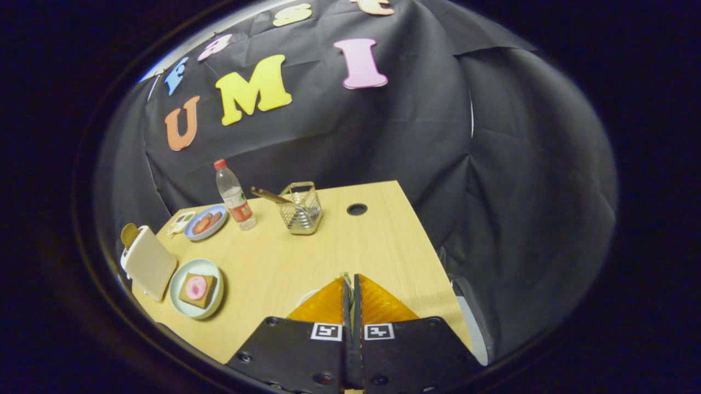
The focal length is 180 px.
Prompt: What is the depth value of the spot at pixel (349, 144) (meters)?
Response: 0.67

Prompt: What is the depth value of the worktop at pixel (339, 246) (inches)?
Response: 14

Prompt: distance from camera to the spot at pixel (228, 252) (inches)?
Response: 14

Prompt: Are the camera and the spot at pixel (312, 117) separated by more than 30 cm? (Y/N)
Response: Y

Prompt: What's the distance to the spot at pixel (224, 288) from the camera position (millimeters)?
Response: 252

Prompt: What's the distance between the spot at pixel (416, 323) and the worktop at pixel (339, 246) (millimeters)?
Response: 313

